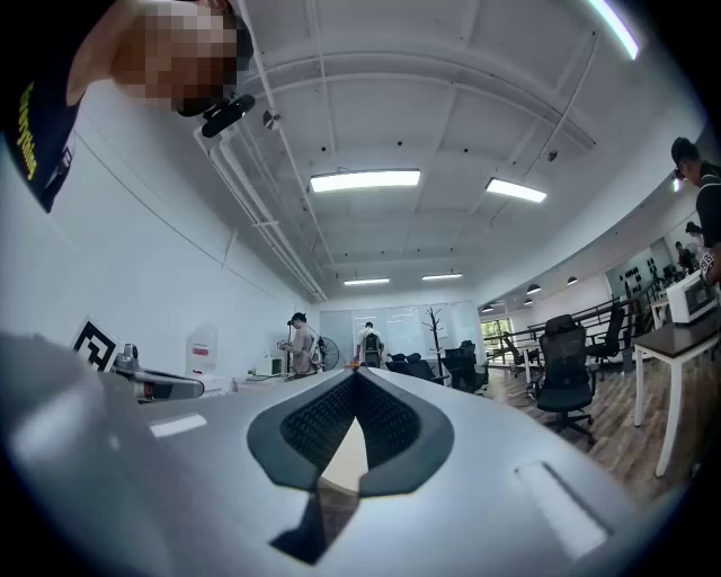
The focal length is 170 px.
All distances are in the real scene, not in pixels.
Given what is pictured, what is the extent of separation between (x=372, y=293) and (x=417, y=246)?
6.854ft

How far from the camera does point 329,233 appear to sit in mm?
3903

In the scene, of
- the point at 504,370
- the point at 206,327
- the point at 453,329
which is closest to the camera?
the point at 206,327

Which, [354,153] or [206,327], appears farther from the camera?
[354,153]

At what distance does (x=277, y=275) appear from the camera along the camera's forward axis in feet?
11.116

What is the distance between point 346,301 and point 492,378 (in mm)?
4720

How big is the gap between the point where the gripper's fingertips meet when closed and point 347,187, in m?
1.989

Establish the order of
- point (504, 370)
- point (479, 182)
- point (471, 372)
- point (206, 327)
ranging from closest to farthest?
point (206, 327), point (471, 372), point (479, 182), point (504, 370)

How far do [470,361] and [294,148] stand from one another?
389.4cm

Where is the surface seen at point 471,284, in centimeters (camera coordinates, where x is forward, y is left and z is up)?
(545.9, -392.4, 5.3)

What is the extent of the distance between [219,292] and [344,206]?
259.8cm

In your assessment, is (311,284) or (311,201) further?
(311,284)

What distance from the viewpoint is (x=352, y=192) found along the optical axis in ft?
9.350

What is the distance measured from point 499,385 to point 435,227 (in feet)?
12.575

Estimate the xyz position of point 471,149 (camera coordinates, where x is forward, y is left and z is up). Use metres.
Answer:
(1.920, -1.690, 2.095)

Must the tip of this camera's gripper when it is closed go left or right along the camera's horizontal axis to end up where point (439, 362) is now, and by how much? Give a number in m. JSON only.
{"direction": "right", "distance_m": 1.299}

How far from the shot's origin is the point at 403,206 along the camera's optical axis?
3233mm

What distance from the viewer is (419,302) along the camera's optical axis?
5408mm

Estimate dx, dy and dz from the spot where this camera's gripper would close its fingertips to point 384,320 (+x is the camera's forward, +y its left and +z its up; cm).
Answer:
(520.4, -75.6, -104.3)

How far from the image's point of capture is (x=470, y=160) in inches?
83.17

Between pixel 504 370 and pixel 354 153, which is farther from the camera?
pixel 504 370

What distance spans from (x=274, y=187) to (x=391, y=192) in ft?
6.528

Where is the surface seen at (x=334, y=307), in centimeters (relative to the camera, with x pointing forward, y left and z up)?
(553.2, 88.8, -69.2)

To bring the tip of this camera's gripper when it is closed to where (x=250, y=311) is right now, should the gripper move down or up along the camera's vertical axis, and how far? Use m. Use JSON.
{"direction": "down", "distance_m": 0.346}

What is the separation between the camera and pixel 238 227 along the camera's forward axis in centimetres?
216.0

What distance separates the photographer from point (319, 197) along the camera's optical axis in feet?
9.509

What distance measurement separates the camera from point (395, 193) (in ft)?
9.517
